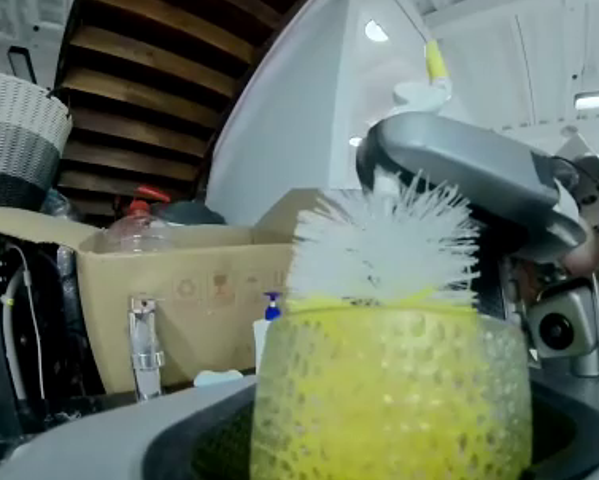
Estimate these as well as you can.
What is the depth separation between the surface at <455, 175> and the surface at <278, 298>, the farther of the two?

The surface at <278, 298> is 427 millimeters farther back.

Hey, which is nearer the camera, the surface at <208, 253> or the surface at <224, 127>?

The surface at <208, 253>, by the look of it.

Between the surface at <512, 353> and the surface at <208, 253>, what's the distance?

About 470 millimeters apart.

